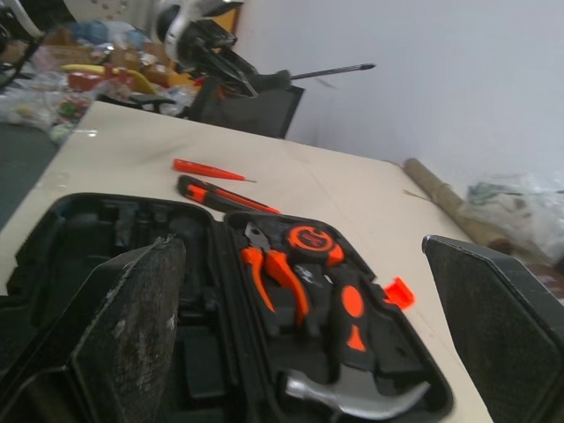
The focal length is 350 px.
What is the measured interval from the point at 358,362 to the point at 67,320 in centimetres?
21.7

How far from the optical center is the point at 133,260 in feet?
0.243

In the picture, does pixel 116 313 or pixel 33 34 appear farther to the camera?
pixel 33 34

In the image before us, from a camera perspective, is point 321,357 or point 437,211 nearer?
point 321,357

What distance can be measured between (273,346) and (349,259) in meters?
0.147

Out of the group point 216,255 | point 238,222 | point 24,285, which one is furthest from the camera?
point 238,222

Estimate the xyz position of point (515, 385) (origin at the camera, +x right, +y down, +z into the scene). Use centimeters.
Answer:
(4.2, 3.1, 6.1)

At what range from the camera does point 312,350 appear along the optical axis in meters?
0.248

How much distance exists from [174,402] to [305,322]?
107 millimetres

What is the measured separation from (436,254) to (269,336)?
17.6 cm

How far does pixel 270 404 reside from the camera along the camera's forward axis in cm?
19.8

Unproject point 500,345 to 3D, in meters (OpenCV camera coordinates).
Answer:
(0.042, 0.026, 0.065)

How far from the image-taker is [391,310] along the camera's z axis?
11.51 inches

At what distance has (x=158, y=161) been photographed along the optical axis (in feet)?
1.607

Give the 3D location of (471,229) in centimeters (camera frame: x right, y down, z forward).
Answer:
(32.4, 2.9, 57.9)

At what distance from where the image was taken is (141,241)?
1.002 ft

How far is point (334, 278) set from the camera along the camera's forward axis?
31.8 cm

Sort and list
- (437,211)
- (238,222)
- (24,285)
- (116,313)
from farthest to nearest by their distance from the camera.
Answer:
(437,211), (238,222), (24,285), (116,313)

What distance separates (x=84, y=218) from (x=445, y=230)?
539 millimetres

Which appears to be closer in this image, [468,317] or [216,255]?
[468,317]

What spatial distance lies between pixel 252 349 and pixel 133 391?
0.170 metres

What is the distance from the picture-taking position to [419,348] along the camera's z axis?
0.864 feet

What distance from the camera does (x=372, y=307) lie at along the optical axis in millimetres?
299
